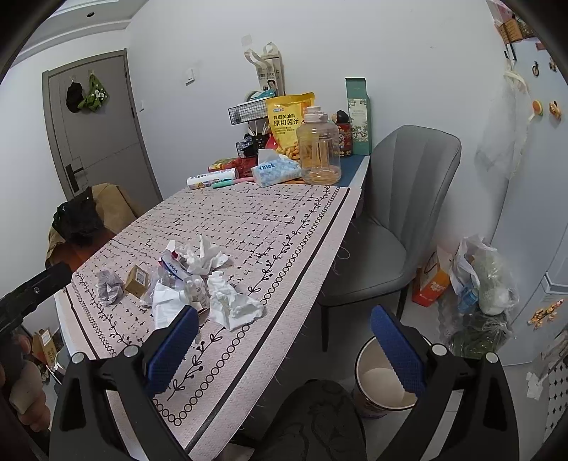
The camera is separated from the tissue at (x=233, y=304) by 10.4 in.
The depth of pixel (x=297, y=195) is 22.3 in.
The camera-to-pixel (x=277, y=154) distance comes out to 25.5 in.
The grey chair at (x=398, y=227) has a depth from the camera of 32.1 in.
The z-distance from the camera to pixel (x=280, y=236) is 16.6 in.
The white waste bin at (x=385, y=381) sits 22.6 in from the camera.
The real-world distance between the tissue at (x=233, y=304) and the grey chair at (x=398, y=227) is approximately 30.8 in.
